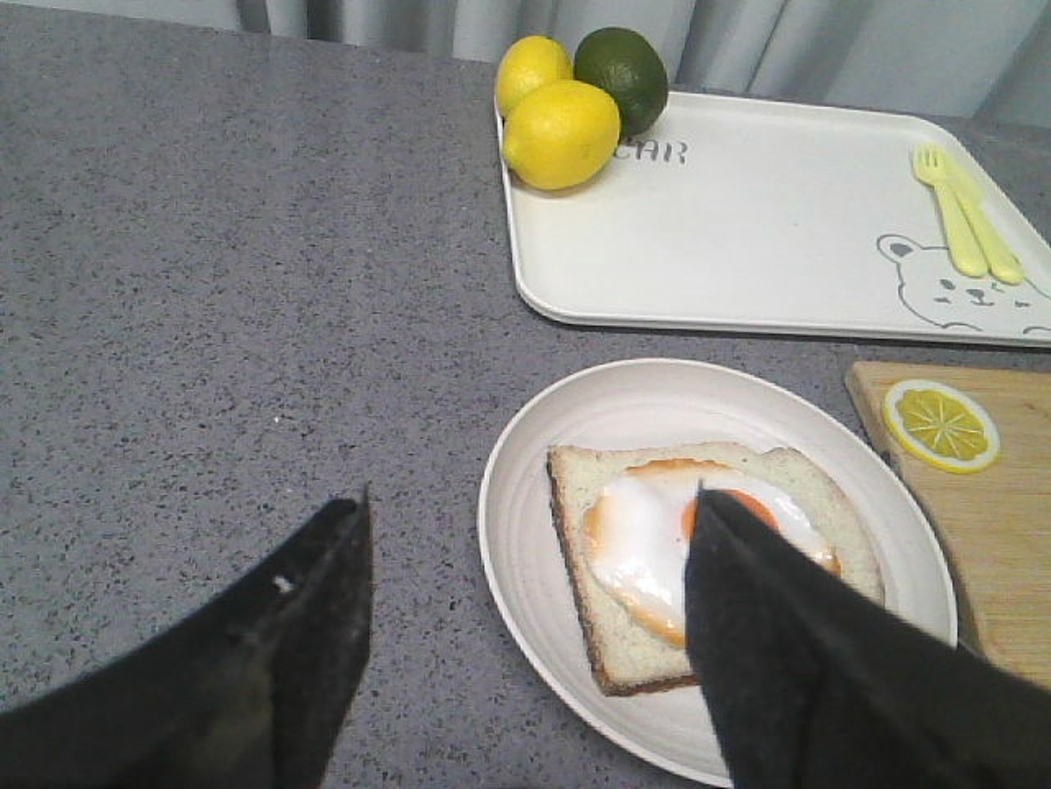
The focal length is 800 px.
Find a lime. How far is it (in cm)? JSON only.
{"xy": [614, 58], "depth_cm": 55.0}
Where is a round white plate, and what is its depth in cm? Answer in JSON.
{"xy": [633, 403], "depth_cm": 40.2}
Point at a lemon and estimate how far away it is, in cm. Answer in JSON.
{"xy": [928, 415], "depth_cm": 41.5}
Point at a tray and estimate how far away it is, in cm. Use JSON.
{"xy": [775, 217], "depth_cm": 55.8}
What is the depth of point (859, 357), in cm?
46.9
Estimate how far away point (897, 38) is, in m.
0.71
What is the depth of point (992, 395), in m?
0.44
